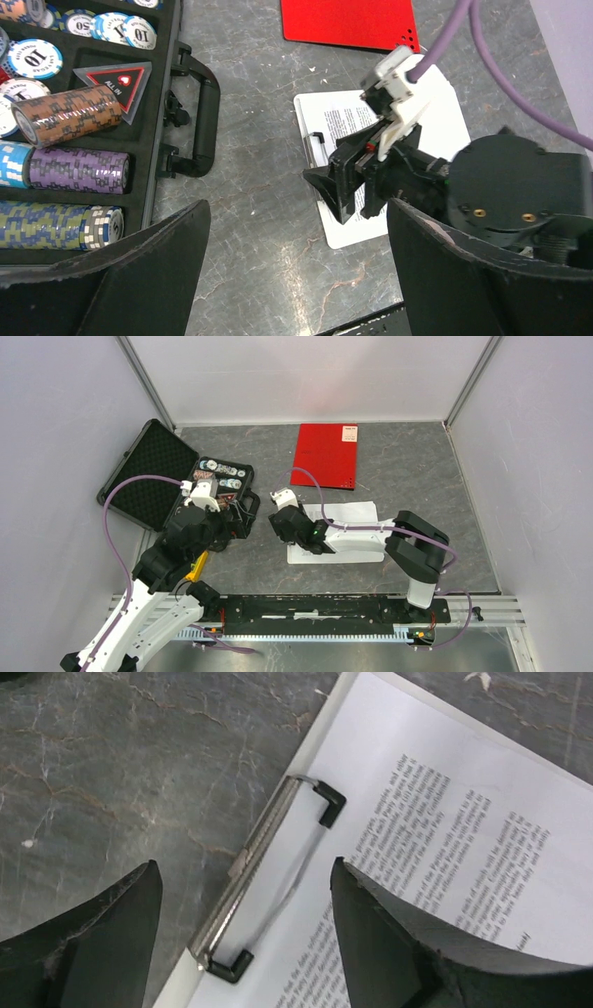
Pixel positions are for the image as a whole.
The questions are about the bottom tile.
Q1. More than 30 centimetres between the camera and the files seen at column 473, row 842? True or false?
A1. False.

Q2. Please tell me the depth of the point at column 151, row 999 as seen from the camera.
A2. Around 20 centimetres.

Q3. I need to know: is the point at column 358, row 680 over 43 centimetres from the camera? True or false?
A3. False.

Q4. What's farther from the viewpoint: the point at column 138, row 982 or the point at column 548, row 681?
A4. It would be the point at column 548, row 681.

